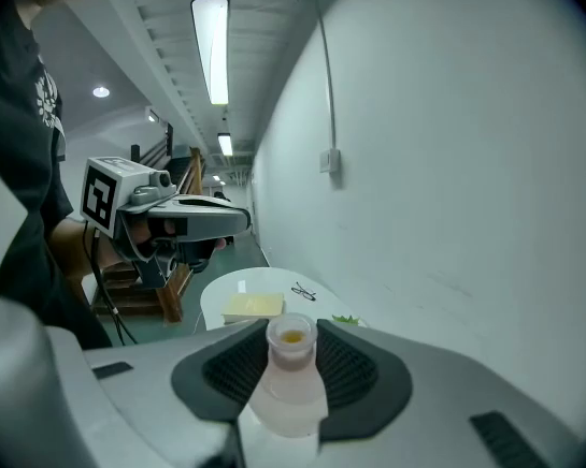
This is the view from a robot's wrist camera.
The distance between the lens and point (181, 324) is 144.0 centimeters.
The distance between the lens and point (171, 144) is 406.4 centimeters.
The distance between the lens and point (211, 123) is 244.9 centimeters.
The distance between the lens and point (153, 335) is 120.6 centimeters.
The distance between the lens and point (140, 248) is 14.4 centimeters.
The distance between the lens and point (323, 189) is 76.5 centimeters.
